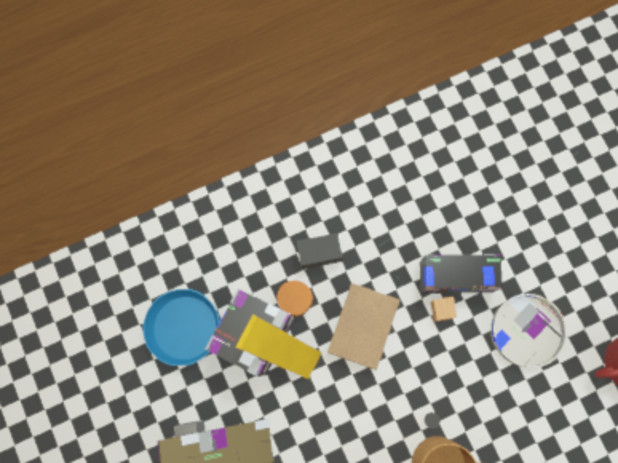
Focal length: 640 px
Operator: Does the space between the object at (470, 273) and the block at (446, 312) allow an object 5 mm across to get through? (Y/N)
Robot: Y.
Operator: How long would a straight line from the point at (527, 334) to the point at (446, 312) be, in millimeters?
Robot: Approximately 142 mm.
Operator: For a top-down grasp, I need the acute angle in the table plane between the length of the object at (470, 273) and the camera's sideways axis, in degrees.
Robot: Approximately 0 degrees.
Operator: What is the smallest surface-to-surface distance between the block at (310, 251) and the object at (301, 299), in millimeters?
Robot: Approximately 22 mm.
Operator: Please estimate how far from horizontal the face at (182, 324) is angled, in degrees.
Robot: Approximately 0 degrees.
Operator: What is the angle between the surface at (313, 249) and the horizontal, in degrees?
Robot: Approximately 0 degrees.
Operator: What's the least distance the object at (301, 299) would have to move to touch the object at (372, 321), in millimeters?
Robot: Approximately 50 mm.
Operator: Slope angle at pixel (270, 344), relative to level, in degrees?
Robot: Approximately 64 degrees.
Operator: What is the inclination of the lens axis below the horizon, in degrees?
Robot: Approximately 78 degrees.
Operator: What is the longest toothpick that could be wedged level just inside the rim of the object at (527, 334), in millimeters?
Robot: Approximately 112 mm.
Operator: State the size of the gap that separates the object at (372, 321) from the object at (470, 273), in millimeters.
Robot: Approximately 39 mm.
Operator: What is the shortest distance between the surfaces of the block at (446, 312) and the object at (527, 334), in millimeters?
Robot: Approximately 61 mm.
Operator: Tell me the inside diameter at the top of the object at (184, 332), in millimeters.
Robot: Approximately 118 mm.
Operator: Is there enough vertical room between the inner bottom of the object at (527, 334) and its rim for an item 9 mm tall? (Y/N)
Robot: Y.
